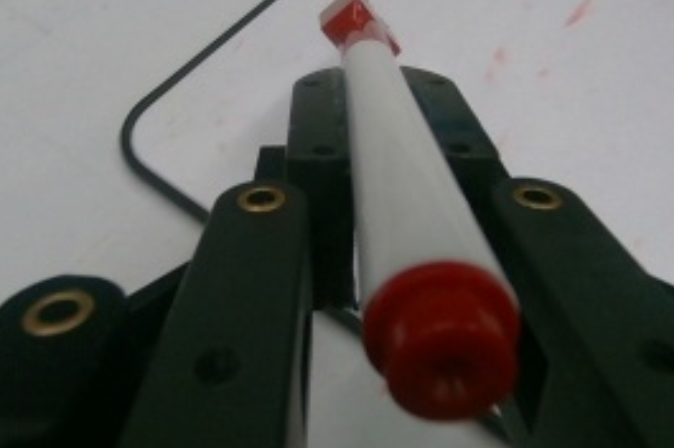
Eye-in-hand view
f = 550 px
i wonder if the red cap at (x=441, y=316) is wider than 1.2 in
Nope.

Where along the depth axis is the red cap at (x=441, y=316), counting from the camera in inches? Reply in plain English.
Around 2.2 in.

